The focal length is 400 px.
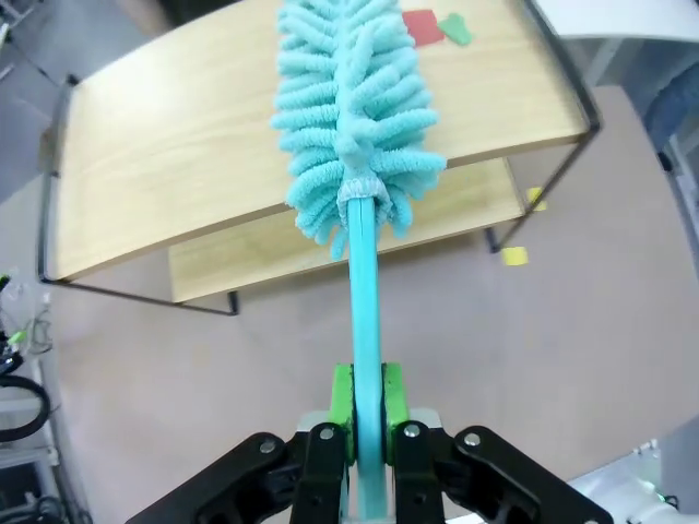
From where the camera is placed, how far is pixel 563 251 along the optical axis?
52.1 cm

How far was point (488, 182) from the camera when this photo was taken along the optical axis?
1.294 ft

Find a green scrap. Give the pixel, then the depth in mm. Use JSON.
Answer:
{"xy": [458, 28], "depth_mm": 234}

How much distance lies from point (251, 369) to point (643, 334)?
608 mm

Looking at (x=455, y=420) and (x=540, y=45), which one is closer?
(x=540, y=45)

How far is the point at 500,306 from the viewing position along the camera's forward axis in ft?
1.723

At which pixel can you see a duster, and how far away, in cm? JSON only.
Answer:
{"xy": [352, 121], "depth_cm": 13.7}

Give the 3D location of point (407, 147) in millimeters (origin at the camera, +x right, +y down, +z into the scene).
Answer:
(23, -47, 144)

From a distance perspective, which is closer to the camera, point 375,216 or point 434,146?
point 375,216

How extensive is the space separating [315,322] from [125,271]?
36.7 centimetres

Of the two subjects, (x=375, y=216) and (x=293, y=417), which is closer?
(x=375, y=216)

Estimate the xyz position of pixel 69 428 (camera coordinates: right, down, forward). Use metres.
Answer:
(-0.557, 0.316, 0.605)

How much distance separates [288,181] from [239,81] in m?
0.096

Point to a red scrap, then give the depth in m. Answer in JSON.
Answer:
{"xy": [423, 26], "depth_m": 0.239}

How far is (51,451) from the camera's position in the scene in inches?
57.82

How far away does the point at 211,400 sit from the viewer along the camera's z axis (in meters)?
0.571

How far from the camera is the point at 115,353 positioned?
611 millimetres

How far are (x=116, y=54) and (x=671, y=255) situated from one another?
2.823m

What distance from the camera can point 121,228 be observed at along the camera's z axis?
251 millimetres

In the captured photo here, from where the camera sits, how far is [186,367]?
58.5 centimetres
